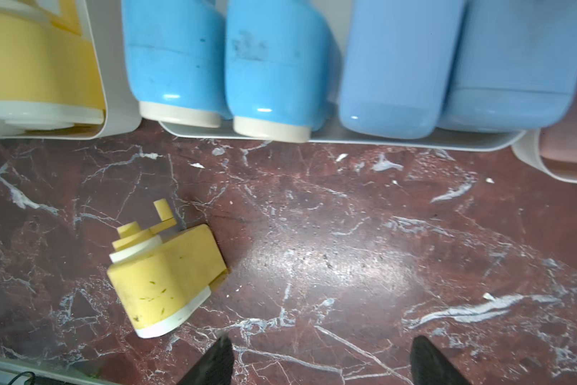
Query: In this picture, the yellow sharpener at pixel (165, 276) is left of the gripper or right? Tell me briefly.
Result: Easy: left.
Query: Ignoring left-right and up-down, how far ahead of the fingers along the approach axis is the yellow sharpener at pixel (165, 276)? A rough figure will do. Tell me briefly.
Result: Roughly 85 mm.
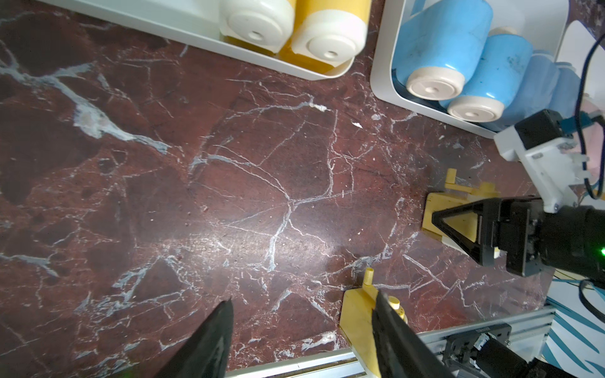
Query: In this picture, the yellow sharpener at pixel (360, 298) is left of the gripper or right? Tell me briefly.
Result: Easy: right.
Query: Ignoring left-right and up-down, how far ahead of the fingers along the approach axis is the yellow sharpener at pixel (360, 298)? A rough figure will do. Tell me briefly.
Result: Roughly 121 mm.
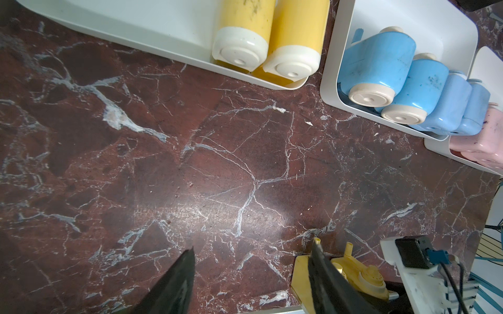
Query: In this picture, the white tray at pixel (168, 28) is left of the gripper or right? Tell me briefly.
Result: Easy: left.
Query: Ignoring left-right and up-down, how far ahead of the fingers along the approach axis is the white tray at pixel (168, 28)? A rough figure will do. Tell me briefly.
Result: Roughly 170 mm.
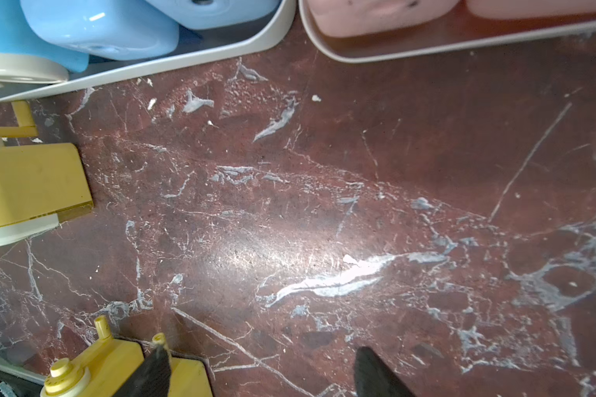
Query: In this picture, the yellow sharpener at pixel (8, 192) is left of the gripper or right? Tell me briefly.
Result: Easy: left.
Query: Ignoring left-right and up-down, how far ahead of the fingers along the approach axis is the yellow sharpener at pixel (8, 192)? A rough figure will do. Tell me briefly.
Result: Roughly 109 mm.
